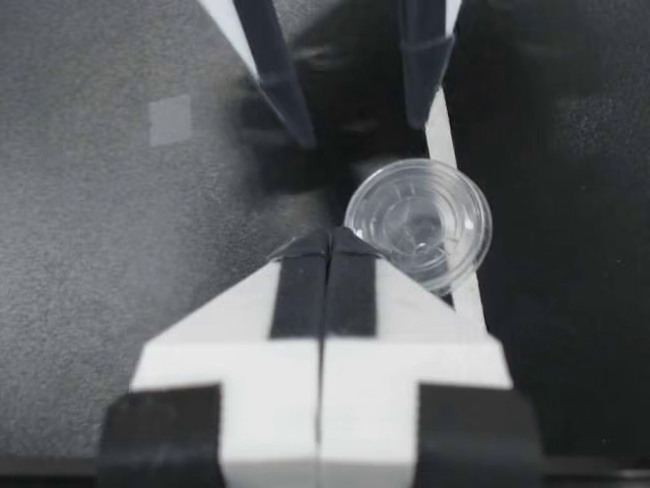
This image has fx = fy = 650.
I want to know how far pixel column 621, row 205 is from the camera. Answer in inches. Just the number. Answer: 8.8
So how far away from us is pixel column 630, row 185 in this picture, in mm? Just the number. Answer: 224
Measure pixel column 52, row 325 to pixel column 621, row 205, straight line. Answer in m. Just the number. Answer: 0.216
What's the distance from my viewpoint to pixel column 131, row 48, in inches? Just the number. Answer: 11.3
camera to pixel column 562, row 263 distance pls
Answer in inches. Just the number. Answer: 8.7
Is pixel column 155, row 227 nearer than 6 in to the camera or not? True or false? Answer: False.
